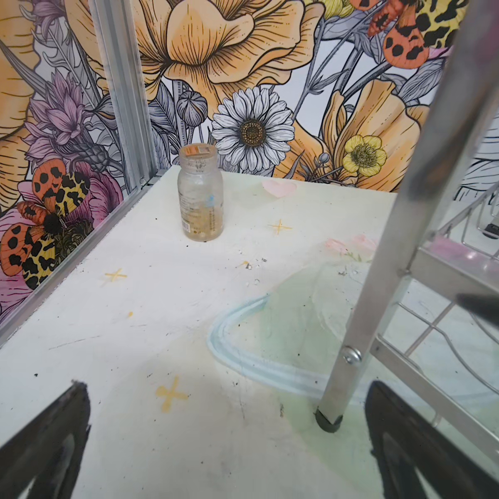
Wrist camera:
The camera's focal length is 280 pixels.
Find the left/right offset of the small jar at pixel <198, 177> relative to the tips of the gripper. Use millimeters. Tell me briefly.
Looks like 30mm to the left.
With 120mm more along my pointing direction, would I still be short of the small jar at pixel <198, 177>? True or false?
true
In the camera on the hand, the small jar at pixel <198, 177> is how much up or down from the gripper center line, in millimeters? Tell me briefly.
Around 19mm up, I think.
